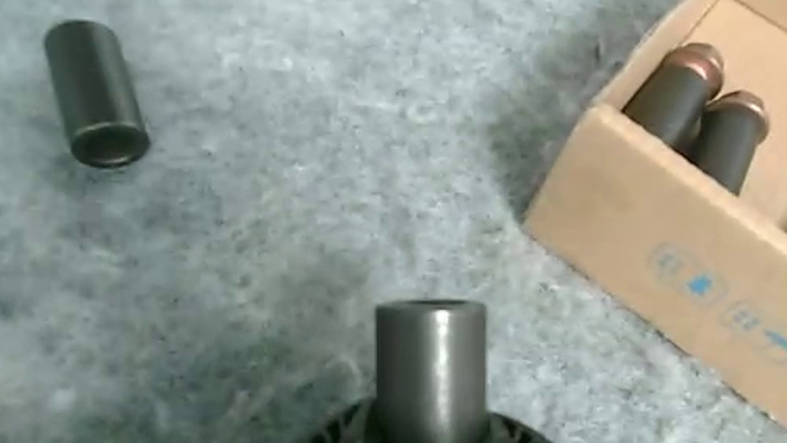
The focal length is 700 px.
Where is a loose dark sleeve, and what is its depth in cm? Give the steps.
Position in the image: (97, 93)
Opposite edges: (71, 20), (117, 167)
Span in pixels = √((117 − 71)² + (167 − 20)²) = 154 px
Actual span ≈ 3.8 cm
Distance = focal length × actual span ÷ span in pixels = 700 × 3.8 ÷ 154 = 17.3 cm
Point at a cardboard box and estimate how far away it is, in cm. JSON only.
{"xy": [734, 295], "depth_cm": 16.5}
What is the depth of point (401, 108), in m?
0.206
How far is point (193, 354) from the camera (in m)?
0.162
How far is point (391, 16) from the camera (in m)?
0.222
